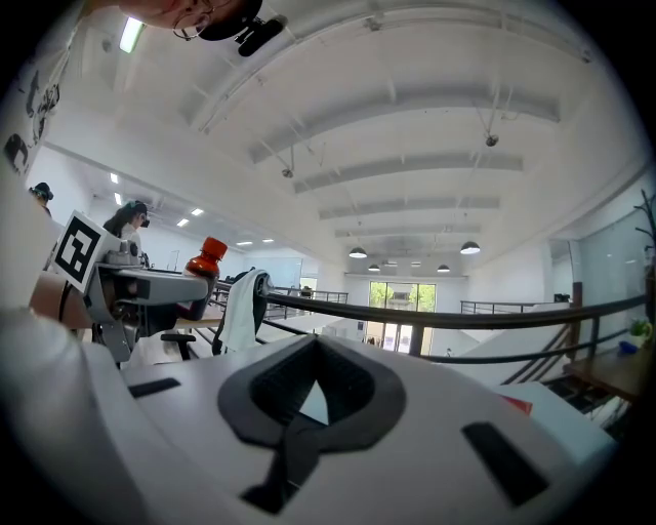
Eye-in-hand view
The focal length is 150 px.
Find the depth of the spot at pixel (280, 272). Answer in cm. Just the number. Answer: 596.3
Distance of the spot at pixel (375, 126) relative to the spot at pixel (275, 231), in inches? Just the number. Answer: 121.0
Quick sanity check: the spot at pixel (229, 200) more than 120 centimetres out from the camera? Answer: yes
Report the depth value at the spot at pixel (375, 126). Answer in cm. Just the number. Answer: 212.5
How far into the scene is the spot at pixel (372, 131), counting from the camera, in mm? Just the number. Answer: 2247
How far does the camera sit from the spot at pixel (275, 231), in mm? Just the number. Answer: 3678
